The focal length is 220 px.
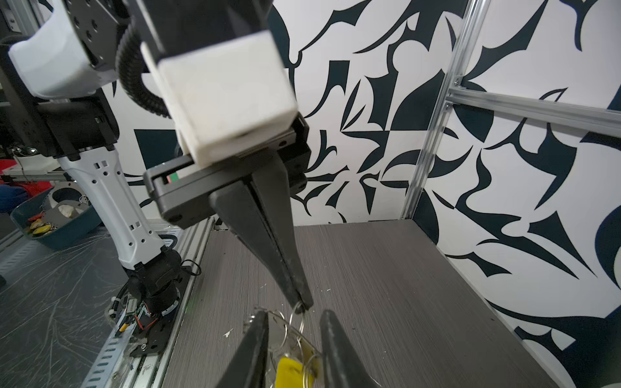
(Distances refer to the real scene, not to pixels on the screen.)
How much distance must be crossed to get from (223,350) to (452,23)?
91.4cm

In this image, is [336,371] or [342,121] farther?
[342,121]

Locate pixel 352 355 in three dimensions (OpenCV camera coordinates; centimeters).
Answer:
(1.7, 4.6, 6.7)

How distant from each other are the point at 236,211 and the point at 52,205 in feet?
3.112

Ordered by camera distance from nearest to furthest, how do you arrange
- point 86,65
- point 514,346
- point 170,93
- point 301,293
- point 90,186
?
point 170,93, point 301,293, point 86,65, point 90,186, point 514,346

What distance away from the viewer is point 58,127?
0.298 metres

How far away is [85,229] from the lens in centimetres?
64.5

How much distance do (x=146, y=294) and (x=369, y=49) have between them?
29.36 inches

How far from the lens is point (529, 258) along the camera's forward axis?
46.8cm

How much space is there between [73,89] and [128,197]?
168mm

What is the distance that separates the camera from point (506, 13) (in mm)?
499

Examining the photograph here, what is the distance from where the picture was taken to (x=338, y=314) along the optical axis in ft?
1.606

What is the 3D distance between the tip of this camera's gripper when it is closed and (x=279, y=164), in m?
0.075

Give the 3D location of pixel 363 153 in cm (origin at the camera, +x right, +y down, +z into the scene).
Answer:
(22.2, -13.6, 72.4)

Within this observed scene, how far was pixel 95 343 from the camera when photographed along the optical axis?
0.420 metres

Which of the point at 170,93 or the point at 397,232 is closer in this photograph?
the point at 170,93

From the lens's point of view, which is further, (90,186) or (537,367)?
(537,367)

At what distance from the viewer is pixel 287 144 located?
0.144 meters

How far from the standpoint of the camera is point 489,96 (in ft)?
1.691

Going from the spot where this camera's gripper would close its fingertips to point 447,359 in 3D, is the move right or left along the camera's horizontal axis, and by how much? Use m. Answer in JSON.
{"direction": "right", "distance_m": 0.297}

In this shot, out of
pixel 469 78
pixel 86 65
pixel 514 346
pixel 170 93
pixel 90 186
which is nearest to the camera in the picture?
pixel 170 93

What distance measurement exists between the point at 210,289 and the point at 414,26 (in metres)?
0.819

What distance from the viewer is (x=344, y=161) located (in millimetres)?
731

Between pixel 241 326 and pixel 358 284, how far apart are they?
0.970ft

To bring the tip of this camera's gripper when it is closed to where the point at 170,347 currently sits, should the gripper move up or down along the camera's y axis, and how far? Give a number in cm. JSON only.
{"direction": "down", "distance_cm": 22.4}

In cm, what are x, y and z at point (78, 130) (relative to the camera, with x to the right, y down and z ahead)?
(-31.6, -9.1, 31.6)

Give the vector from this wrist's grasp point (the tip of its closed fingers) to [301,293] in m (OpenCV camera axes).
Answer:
(0.004, 0.001, 0.028)
